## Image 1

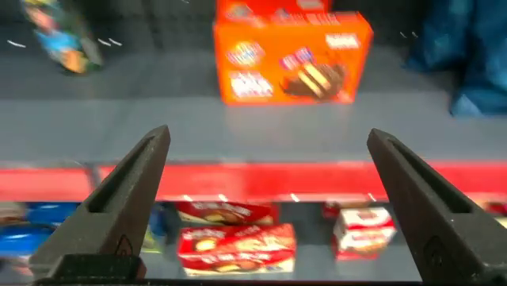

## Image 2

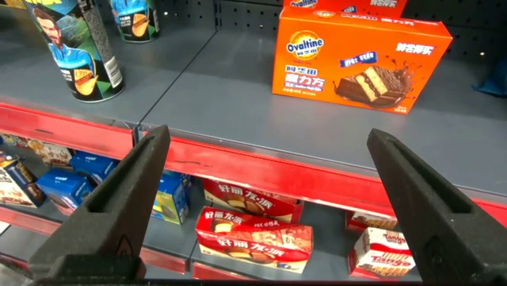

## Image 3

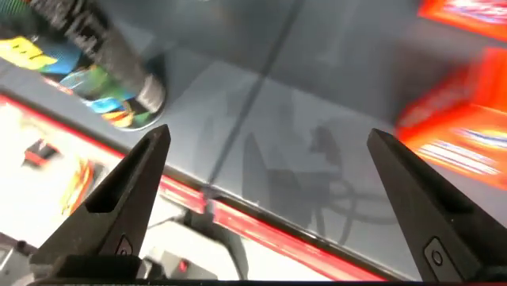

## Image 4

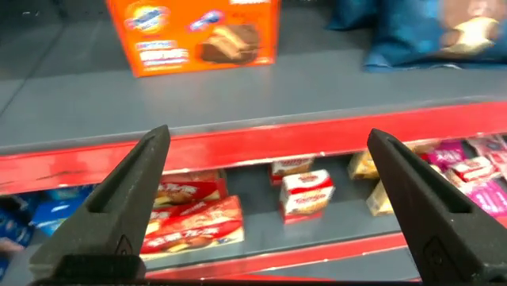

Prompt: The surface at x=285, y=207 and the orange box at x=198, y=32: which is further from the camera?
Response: The farther one is the surface at x=285, y=207.

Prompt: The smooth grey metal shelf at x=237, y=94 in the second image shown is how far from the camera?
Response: 0.345 meters, roughly.

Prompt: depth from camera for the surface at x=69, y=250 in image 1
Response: 0.064 meters, roughly.

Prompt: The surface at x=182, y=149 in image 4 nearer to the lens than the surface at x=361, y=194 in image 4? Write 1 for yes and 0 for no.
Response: 1

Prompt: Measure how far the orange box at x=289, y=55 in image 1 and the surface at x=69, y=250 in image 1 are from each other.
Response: Roughly 0.293 meters.

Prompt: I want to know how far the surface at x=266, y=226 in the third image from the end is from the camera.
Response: The depth is 0.528 meters.

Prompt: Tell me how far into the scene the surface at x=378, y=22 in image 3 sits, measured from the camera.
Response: I'd estimate 0.297 meters.

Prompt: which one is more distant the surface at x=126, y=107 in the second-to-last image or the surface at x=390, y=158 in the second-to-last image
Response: Farther: the surface at x=126, y=107 in the second-to-last image

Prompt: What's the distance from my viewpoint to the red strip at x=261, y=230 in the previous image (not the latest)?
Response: Around 0.241 meters.

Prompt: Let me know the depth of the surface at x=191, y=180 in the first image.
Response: Roughly 0.286 meters.

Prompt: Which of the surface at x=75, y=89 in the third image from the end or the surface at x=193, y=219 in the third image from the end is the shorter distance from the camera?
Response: It's the surface at x=75, y=89 in the third image from the end.

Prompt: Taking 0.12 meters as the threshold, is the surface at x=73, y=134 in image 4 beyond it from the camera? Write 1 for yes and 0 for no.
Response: 1

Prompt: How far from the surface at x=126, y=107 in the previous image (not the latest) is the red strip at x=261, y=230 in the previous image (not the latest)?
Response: I get 0.165 meters.

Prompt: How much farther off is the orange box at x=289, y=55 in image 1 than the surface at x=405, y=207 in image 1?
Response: 0.217 meters farther.

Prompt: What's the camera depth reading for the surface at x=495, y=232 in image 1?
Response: 0.070 meters.

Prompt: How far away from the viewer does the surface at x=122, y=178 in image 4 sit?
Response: Close to 0.090 meters.

